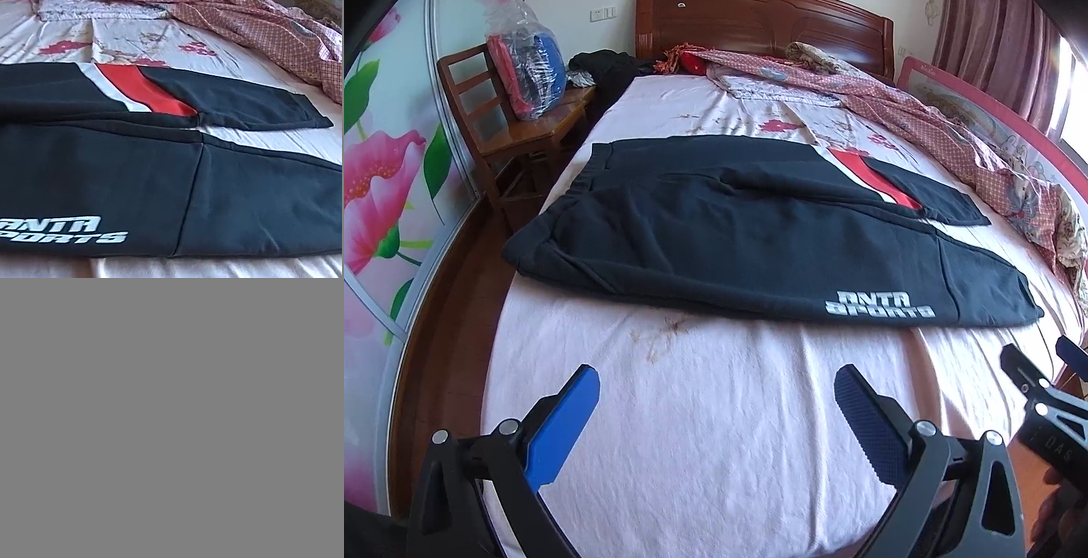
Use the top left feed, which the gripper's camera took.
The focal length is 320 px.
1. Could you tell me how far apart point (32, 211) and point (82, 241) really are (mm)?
68mm
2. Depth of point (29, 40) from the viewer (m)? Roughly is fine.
0.71m
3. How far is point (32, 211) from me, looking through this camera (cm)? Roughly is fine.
27cm
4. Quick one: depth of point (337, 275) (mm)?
294mm
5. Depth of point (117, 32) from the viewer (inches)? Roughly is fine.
33in
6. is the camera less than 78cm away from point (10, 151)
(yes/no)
yes
